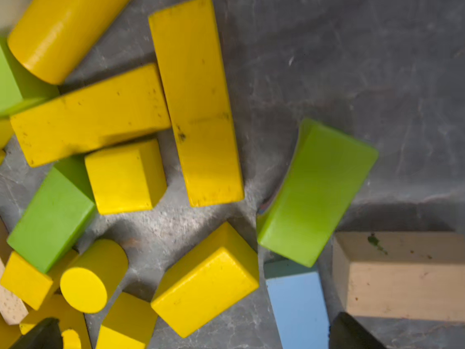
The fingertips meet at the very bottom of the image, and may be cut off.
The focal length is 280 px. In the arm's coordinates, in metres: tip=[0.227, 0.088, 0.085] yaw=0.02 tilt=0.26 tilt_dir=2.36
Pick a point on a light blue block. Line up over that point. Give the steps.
Light blue block: at (299, 315)
Where the gripper would land: (211, 256)
Error right in the image ≈ 0.049 m
Error up in the image ≈ -0.038 m
Image right, in the arm's axes = (cos(yaw), sin(yaw)) = (cos(0.02), sin(0.02)) = (1.000, 0.020)
Image up, in the arm's axes = (-sin(yaw), cos(yaw)) = (-0.020, 1.000)
Move = error right · image right + error up · image up = 0.049 · (1.000, 0.020) + (-0.038) · (-0.020, 1.000) = (0.050, -0.037) m
Goal = tip + move = (0.227, 0.088) + (0.050, -0.037) = (0.277, 0.051) m
Length of the move = √(0.050² + (-0.037)²) = 0.062 m
Lined up already (within 0.02 m)? 0.062 ≥ 0.02, so no
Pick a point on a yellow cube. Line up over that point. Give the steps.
Yellow cube: at (123, 336)
Where the gripper would land: (211, 256)
Error right in the image ≈ -0.052 m
Error up in the image ≈ -0.057 m
Image right, in the arm's axes = (cos(yaw), sin(yaw)) = (cos(0.02), sin(0.02)) = (1.000, 0.020)
Image up, in the arm's axes = (-sin(yaw), cos(yaw)) = (-0.020, 1.000)
Move = error right · image right + error up · image up = -0.052 · (1.000, 0.020) + (-0.057) · (-0.020, 1.000) = (-0.051, -0.058) m
Goal = tip + move = (0.227, 0.088) + (-0.051, -0.058) = (0.176, 0.030) m
Length of the move = √((-0.051)² + (-0.058)²) = 0.077 m
Lined up already (within 0.02 m)? 0.077 ≥ 0.02, so no
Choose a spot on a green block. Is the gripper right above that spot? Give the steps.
Green block: at (317, 194)
Where the gripper would land: (211, 256)
Error right in the image ≈ 0.047 m
Error up in the image ≈ 0.035 m
Image right, in the arm's axes = (cos(yaw), sin(yaw)) = (cos(0.02), sin(0.02)) = (1.000, 0.020)
Image up, in the arm's axes = (-sin(yaw), cos(yaw)) = (-0.020, 1.000)
Move = error right · image right + error up · image up = 0.047 · (1.000, 0.020) + 0.035 · (-0.020, 1.000) = (0.046, 0.036) m
Goal = tip + move = (0.227, 0.088) + (0.046, 0.036) = (0.273, 0.124) m
Length of the move = √(0.046² + 0.036²) = 0.058 m
Lined up (within 0.02 m)? 0.058 ≥ 0.02, so no
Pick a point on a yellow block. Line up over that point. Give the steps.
Yellow block: at (204, 280)
Where the gripper would land: (211, 256)
Error right in the image ≈ -0.003 m
Error up in the image ≈ -0.014 m
Image right, in the arm's axes = (cos(yaw), sin(yaw)) = (cos(0.02), sin(0.02)) = (1.000, 0.020)
Image up, in the arm's axes = (-sin(yaw), cos(yaw)) = (-0.020, 1.000)
Move = error right · image right + error up · image up = -0.003 · (1.000, 0.020) + (-0.014) · (-0.020, 1.000) = (-0.003, -0.014) m
Goal = tip + move = (0.227, 0.088) + (-0.003, -0.014) = (0.224, 0.074) m
Length of the move = √((-0.003)² + (-0.014)²) = 0.014 m
Lined up already (within 0.02 m)? 0.014 < 0.02, so yes
